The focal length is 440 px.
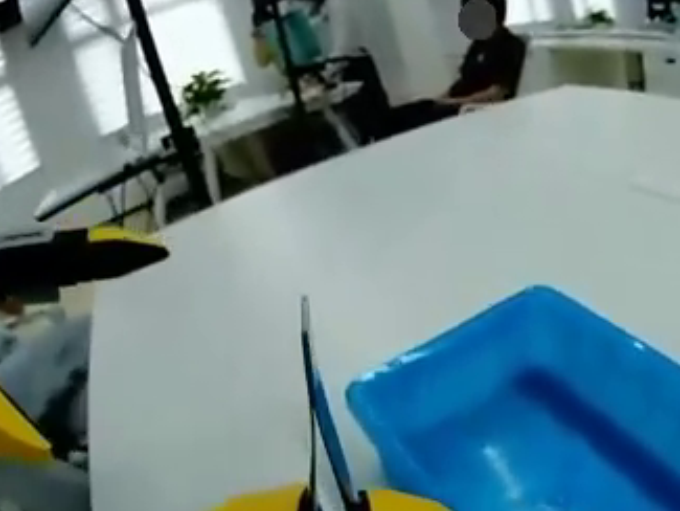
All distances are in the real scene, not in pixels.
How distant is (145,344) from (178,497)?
190 mm

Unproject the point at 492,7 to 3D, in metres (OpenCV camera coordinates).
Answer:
(0.710, -1.156, 1.726)

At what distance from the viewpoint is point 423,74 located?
3.927 meters

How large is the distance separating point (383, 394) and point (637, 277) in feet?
0.753

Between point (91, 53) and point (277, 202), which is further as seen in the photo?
point (91, 53)

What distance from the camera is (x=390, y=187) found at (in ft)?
1.901

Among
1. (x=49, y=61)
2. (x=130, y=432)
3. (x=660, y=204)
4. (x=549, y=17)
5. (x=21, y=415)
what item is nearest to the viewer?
(x=21, y=415)

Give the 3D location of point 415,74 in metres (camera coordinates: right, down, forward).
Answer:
(0.740, -1.776, 4.019)

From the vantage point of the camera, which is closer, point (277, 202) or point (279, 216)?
point (279, 216)

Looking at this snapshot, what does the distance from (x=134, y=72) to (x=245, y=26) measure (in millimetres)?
3465

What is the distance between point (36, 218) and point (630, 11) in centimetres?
708.5

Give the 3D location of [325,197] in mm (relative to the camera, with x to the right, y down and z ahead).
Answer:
(-20, -79, 599)

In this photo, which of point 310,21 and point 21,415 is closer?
point 21,415

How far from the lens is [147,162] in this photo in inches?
29.06

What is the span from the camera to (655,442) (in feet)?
0.495

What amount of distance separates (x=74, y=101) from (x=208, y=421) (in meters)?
3.996

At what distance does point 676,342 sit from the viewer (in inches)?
8.43

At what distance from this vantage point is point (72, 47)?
120.41 inches

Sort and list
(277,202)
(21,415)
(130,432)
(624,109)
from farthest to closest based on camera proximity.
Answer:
(624,109), (277,202), (130,432), (21,415)

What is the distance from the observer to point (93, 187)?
2.251 feet

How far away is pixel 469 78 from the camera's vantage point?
1934mm

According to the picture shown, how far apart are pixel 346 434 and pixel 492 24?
206.1 centimetres

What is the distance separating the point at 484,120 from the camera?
81.2 centimetres
